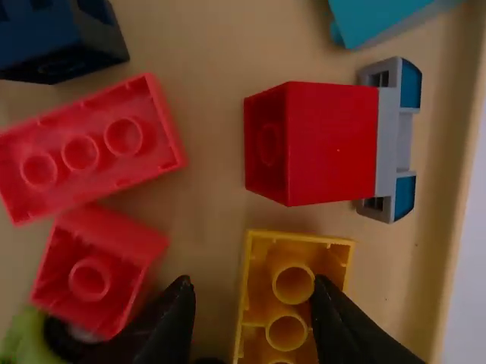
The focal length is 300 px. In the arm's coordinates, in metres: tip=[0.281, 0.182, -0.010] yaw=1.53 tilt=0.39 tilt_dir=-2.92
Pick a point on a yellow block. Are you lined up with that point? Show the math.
Yellow block: pixel (256, 254)
Where the gripper would land: (252, 287)
Gap right in the picture ≈ 0.001 m
Gap up in the picture ≈ 0.010 m
Picture right, in the arm's axes = (cos(yaw), sin(yaw)) = (cos(1.53), sin(1.53)) = (0.041, 0.999)
Picture up, in the arm's axes = (-sin(yaw), cos(yaw)) = (-0.999, 0.041)
Move = gap right * picture right + gap up * picture up = 0.001 * (0.041, 0.999) + 0.010 * (-0.999, 0.041) = (-0.010, 0.001) m
Goal = tip + move = (0.281, 0.182) + (-0.010, 0.001) = (0.271, 0.183) m
Length of the move = sqrt((-0.010)^2 + 0.001^2) = 0.010 m
Lined up (within 0.02 m)? 0.010 < 0.02, so yes
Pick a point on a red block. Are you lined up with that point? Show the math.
Red block: pixel (334, 143)
Where the gripper would land: (252, 287)
Gap right in the picture ≈ 0.023 m
Gap up in the picture ≈ 0.046 m
Picture right, in the arm's axes = (cos(yaw), sin(yaw)) = (cos(1.53), sin(1.53)) = (0.041, 0.999)
Picture up, in the arm's axes = (-sin(yaw), cos(yaw)) = (-0.999, 0.041)
Move = gap right * picture right + gap up * picture up = 0.023 * (0.041, 0.999) + 0.046 * (-0.999, 0.041) = (-0.045, 0.025) m
Goal = tip + move = (0.281, 0.182) + (-0.045, 0.025) = (0.236, 0.207) m
Length of the move = sqrt((-0.045)^2 + 0.025^2) = 0.051 m
Lined up (within 0.02 m)? 0.051 >= 0.02, so no
